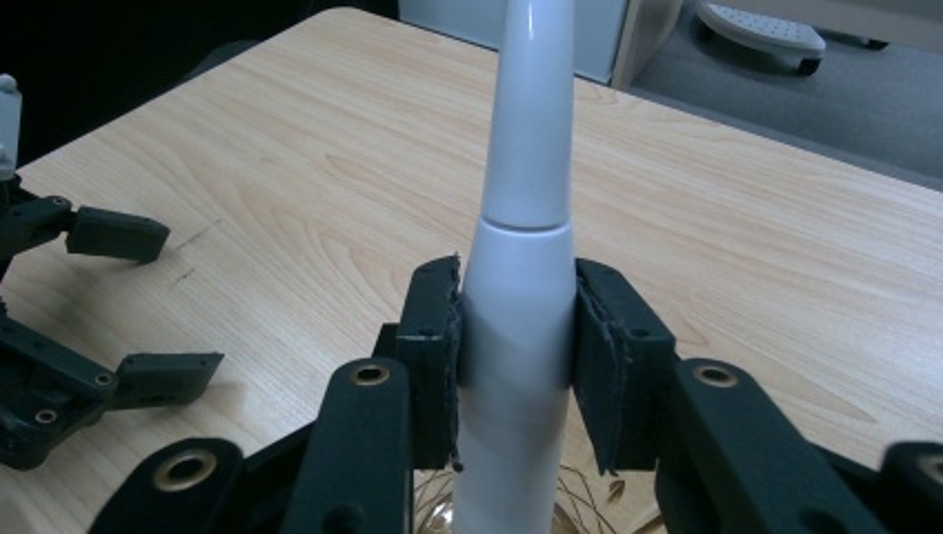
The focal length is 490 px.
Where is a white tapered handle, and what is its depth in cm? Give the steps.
Position in the image: (523, 277)
Edges: (468, 265), (575, 269)
Size in the image = √((575 - 468)² + (269 - 265)²) = 107 px
Physical size ≈ 1.9 cm
Distance = focal length × physical size / size in the image = 490 × 1.9 / 107 = 8.7 cm
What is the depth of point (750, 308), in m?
0.247
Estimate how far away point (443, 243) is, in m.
0.275
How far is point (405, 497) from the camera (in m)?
0.050
